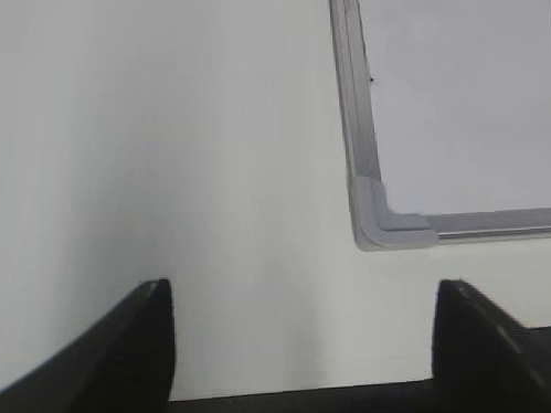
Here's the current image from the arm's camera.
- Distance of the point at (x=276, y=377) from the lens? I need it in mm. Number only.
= 321
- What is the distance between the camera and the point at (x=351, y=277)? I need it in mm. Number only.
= 338
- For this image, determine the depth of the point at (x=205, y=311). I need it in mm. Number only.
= 331
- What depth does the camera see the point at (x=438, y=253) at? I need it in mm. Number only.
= 343
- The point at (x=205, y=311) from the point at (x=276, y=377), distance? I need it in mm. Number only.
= 56
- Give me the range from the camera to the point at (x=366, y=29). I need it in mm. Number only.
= 384
